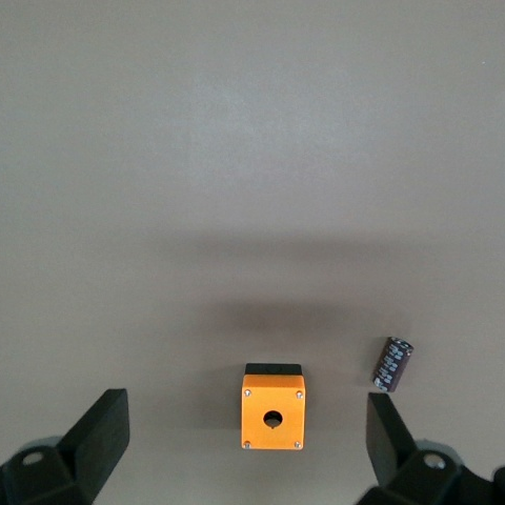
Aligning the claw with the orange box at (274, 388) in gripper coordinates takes 0.009m to the right and 0.125m down.
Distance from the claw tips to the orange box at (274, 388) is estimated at 0.308m.
